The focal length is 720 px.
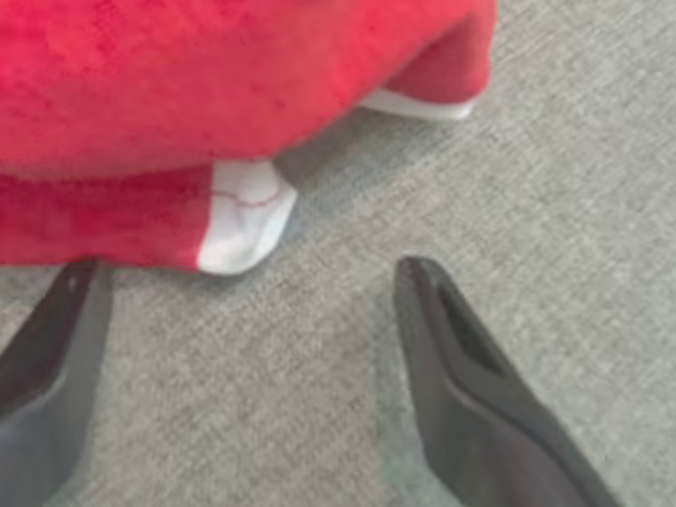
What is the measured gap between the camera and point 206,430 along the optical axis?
97 millimetres

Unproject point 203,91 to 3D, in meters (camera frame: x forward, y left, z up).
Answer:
(0.071, 0.014, 0.017)

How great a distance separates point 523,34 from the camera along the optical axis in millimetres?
145

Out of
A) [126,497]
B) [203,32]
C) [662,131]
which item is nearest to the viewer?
[203,32]

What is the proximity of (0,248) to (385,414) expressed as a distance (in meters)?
0.06

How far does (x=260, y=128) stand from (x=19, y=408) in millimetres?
39

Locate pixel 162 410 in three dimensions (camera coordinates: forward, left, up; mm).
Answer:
(96, 24, -22)

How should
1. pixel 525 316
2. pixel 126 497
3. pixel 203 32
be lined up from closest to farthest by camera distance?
pixel 203 32, pixel 126 497, pixel 525 316

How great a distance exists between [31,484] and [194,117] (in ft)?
0.14

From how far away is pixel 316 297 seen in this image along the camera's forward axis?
4.33 inches

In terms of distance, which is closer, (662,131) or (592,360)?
(592,360)

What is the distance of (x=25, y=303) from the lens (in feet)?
0.31

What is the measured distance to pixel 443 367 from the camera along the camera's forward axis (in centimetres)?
8.5

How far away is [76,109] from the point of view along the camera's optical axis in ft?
0.22

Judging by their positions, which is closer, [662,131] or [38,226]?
[38,226]

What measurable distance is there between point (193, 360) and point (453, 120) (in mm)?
65

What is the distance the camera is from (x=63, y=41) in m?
0.06

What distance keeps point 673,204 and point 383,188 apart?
59mm

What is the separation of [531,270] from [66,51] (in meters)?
0.09

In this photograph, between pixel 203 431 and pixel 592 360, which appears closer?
pixel 203 431

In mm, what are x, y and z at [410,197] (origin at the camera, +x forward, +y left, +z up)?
(122, -12, 10)

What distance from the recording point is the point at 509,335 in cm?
11.9

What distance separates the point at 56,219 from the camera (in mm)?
93
